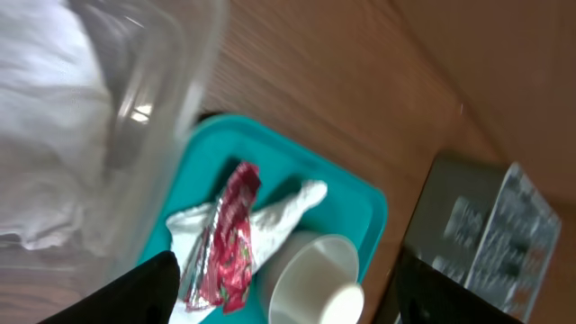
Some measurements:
For the fingers to line up with the white cup seen at 310,293, the hand should shift 2.0 cm to the right.
In the plane at right angles to the fingers, the tool must move to align with the red wrapper seen at 219,273 by 6.1 cm to the left and 12.6 cm down.
In the camera picture, the vertical way to aim at the white cup seen at 310,293 is down.
